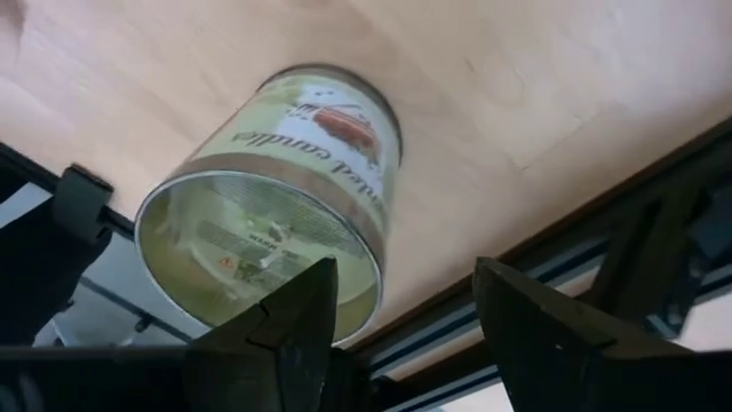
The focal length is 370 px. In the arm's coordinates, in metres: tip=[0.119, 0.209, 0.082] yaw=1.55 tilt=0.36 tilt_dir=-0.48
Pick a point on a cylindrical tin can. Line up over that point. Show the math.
Cylindrical tin can: at (283, 175)
Where the gripper would land: (420, 134)
Error right in the image ≈ -0.035 m
Error up in the image ≈ 0.028 m (as if seen from straight overhead; perspective puts the point's pixel below the landing spot)
Image right, in the arm's axes = (cos(yaw), sin(yaw)) = (cos(1.55), sin(1.55)) = (0.021, 1.000)
Image up, in the arm's axes = (-sin(yaw), cos(yaw)) = (-1.000, 0.021)
Move = error right * image right + error up * image up = -0.035 * (0.021, 1.000) + 0.028 * (-1.000, 0.021) = (-0.029, -0.034) m
Target = tip + move = (0.119, 0.209) + (-0.029, -0.034) = (0.090, 0.175) m
Length of the move = sqrt((-0.029)^2 + (-0.034)^2) = 0.045 m
Lined up to begin with (within 0.02 m)? 0.045 >= 0.02, so no
